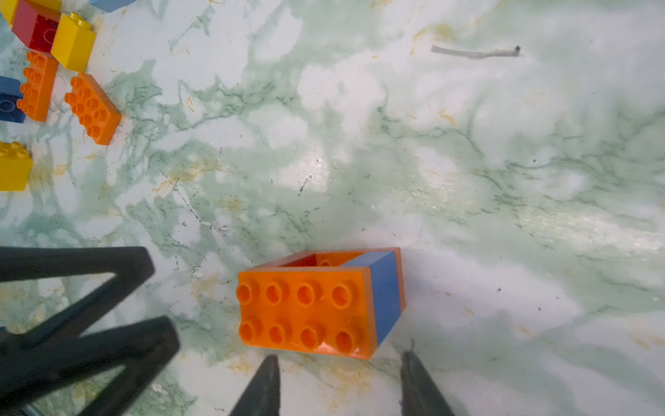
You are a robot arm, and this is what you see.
From this vantage point, how far off is the spot at pixel x=439, y=291 in cm? Round it. Number only.
17
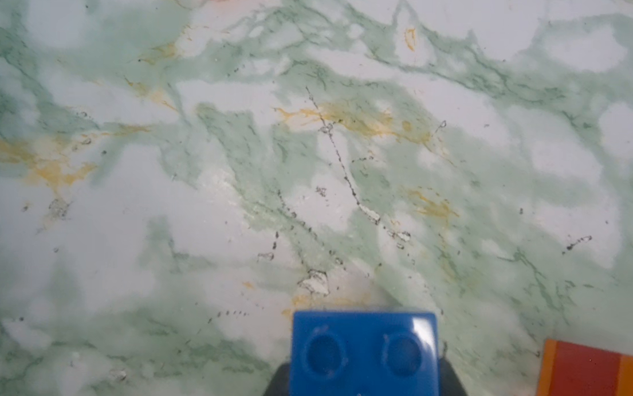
From this vantage point, how far off is the spot at pixel x=294, y=266 in cm? Round it. Number only.
17
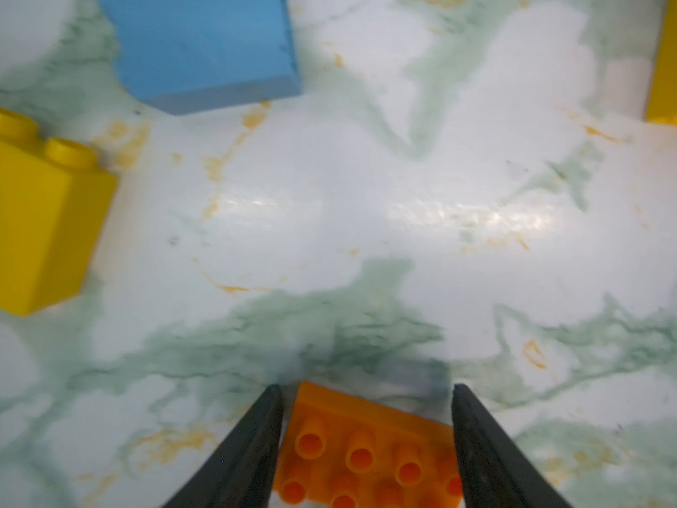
From this vantage point, how far off is the spot at pixel x=213, y=415 in cm? Round it. Number only.
10
